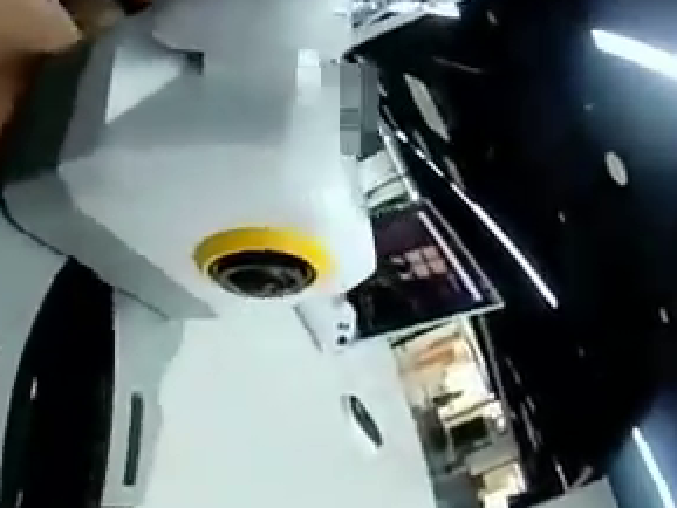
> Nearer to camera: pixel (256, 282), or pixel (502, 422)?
Closer: pixel (256, 282)
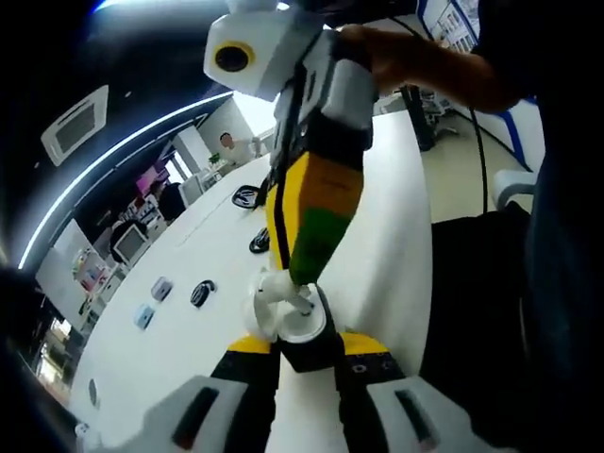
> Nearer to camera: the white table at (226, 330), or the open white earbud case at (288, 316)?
Closer: the open white earbud case
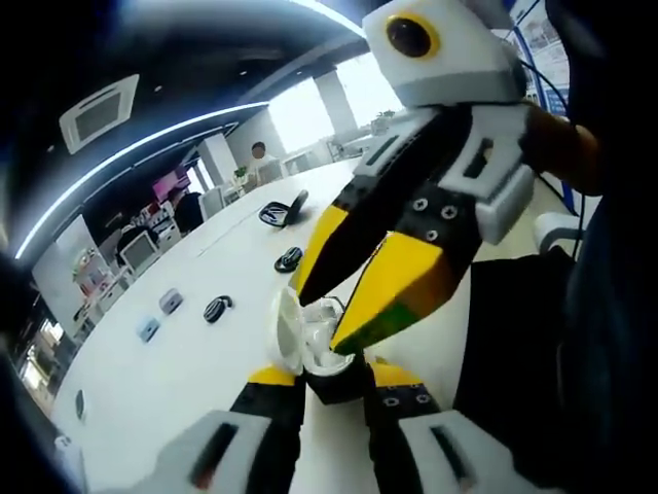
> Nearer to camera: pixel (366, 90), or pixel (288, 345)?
Closer: pixel (288, 345)
